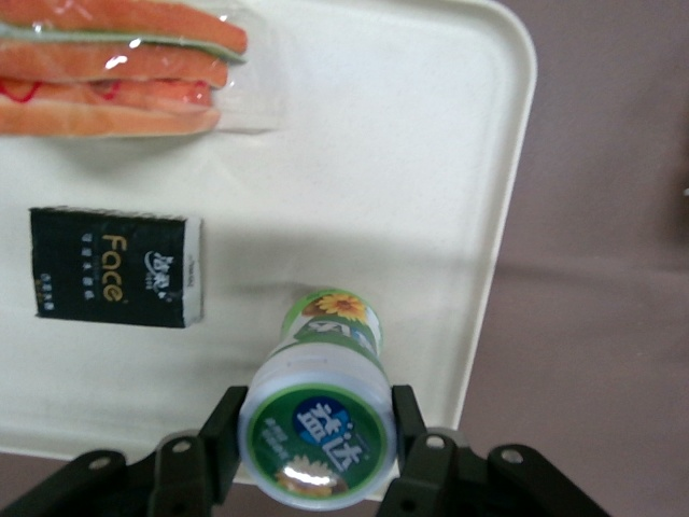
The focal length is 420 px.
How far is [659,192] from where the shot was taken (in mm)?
216

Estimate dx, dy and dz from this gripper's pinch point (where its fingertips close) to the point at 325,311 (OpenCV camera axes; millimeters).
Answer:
(-1, -29, 36)

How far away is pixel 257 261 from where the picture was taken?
220 mm

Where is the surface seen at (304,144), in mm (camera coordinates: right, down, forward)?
(-23, -58, 209)

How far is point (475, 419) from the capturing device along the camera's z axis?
0.240 m

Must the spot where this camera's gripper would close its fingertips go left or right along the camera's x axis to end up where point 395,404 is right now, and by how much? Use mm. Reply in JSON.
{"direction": "right", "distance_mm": 24}

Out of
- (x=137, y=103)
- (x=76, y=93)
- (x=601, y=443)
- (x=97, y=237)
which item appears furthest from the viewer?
(x=601, y=443)

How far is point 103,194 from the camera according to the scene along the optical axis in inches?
8.38

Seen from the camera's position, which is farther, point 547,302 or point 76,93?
point 547,302

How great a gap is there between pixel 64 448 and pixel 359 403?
213 millimetres

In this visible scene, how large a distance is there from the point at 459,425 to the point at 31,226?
24.4cm

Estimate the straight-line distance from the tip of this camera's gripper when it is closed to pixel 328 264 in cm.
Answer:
8.3

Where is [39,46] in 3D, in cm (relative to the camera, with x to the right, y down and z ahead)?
(-8.9, -6.1, 11.8)

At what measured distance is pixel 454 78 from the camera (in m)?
0.203

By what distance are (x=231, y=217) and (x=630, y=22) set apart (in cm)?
22.0

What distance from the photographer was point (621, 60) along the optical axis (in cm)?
20.4

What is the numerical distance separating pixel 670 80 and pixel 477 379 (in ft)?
0.602

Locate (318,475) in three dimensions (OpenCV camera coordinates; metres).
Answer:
(-0.010, 0.071, 0.136)

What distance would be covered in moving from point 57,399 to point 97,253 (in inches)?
4.23

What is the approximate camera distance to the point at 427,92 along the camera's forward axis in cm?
20.5

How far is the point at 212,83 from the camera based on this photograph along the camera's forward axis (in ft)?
0.635

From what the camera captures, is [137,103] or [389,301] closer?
[137,103]

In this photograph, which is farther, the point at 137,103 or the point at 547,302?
the point at 547,302

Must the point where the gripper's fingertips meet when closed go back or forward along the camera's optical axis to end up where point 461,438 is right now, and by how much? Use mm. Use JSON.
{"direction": "back", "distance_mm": 44}

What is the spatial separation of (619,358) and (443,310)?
0.107m

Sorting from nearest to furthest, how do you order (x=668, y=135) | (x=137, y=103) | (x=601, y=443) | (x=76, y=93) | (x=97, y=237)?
(x=76, y=93)
(x=137, y=103)
(x=97, y=237)
(x=668, y=135)
(x=601, y=443)

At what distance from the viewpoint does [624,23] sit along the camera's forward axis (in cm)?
20.1
